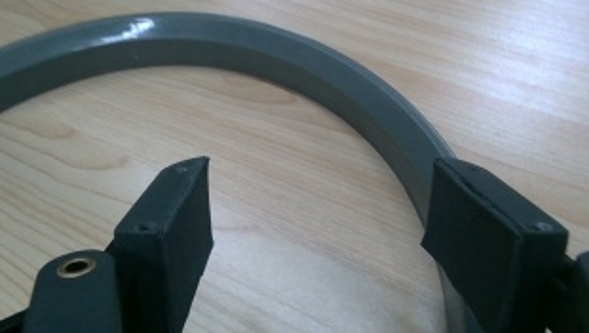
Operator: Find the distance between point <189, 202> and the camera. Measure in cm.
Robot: 8.3 cm.
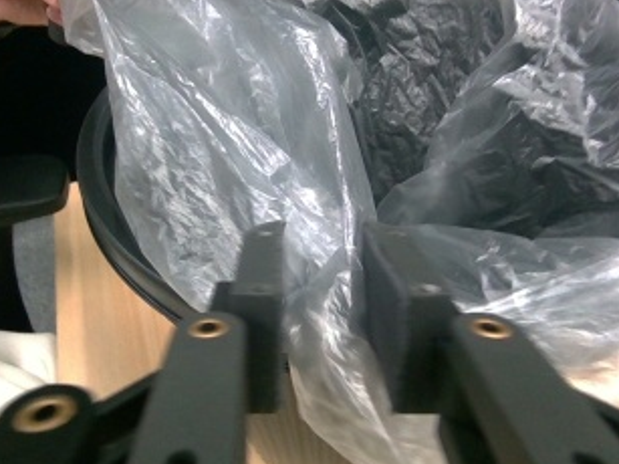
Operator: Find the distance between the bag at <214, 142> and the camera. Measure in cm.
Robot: 13.8 cm.
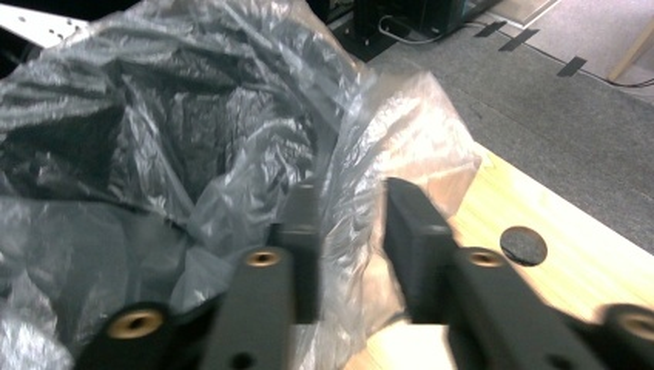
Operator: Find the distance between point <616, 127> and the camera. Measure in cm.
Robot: 119.5 cm.
